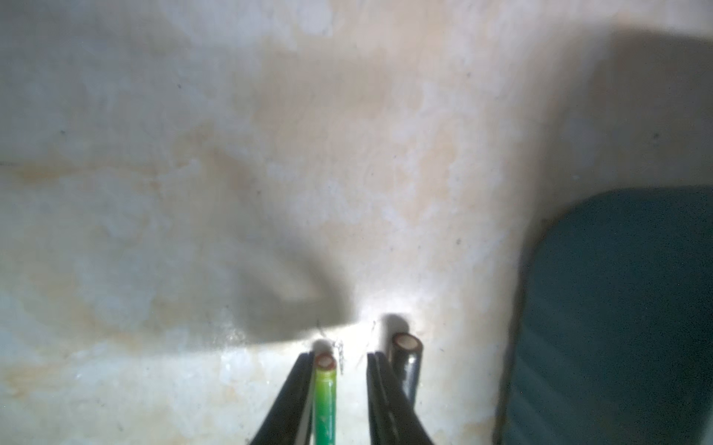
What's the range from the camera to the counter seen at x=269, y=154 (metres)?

0.091 m

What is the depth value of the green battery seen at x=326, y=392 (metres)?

0.103 m

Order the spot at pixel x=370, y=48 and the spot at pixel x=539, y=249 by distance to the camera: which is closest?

the spot at pixel x=370, y=48

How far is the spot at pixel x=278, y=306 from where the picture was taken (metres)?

0.102 m

